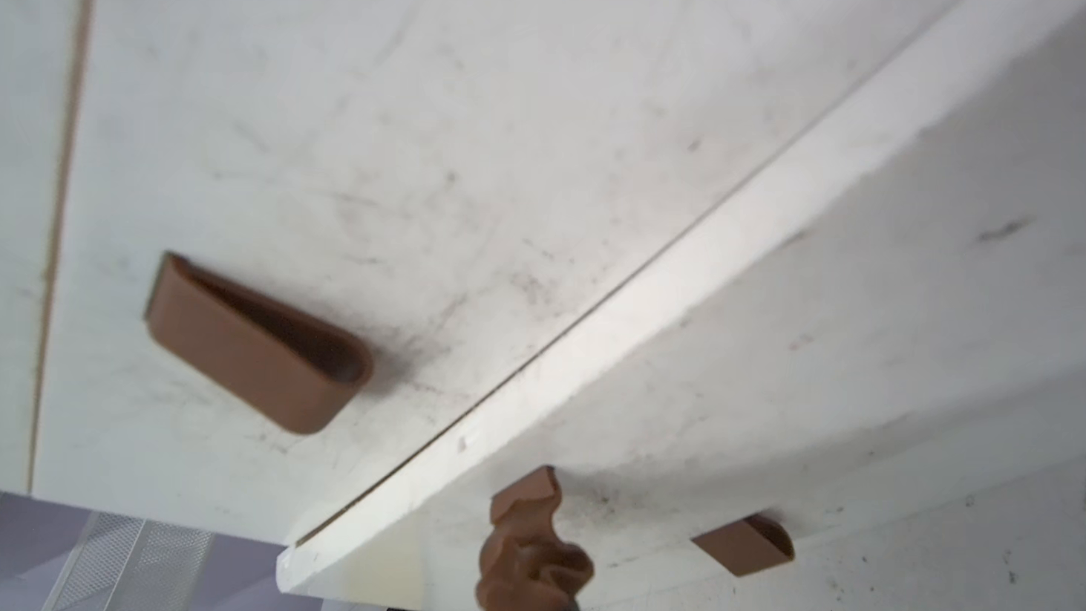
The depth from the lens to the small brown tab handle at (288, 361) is 3in.
